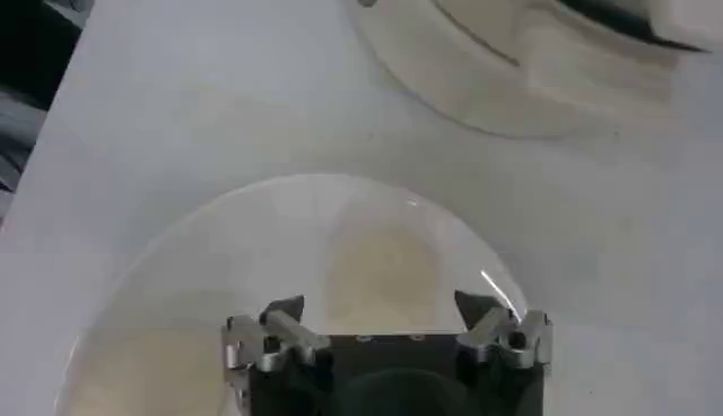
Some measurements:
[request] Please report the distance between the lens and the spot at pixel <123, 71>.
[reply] 25.9 centimetres from the camera.
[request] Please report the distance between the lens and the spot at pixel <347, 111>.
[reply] 28.5 centimetres from the camera.
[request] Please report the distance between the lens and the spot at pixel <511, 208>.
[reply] 30.0 centimetres from the camera.
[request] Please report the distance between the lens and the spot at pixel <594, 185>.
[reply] 31.9 centimetres from the camera.
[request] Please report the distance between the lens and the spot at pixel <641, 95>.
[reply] 17.8 centimetres from the camera.
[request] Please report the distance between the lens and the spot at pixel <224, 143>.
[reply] 26.4 centimetres from the camera.
